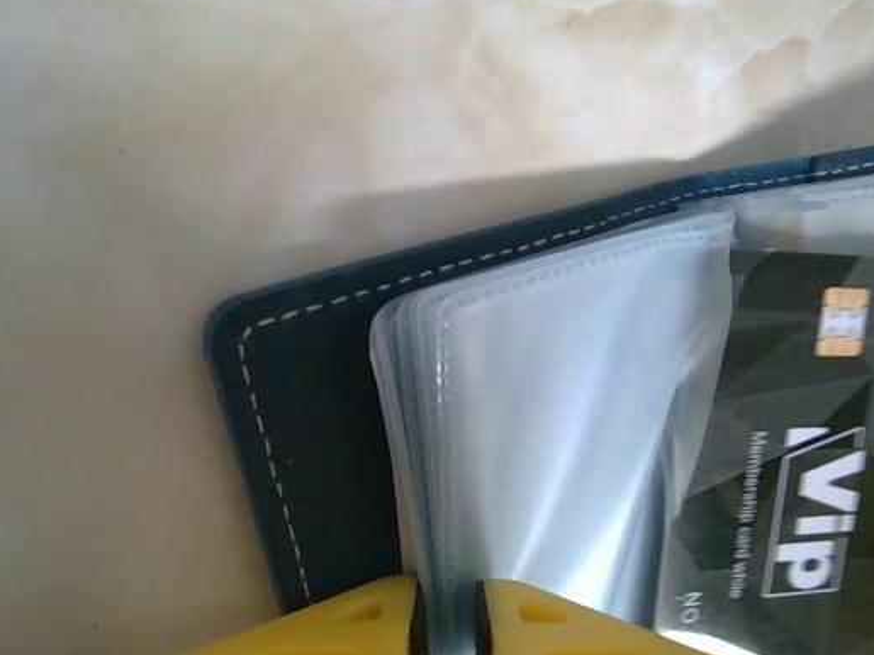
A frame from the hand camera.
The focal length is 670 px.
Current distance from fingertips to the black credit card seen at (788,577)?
Looks like 6.2 cm.
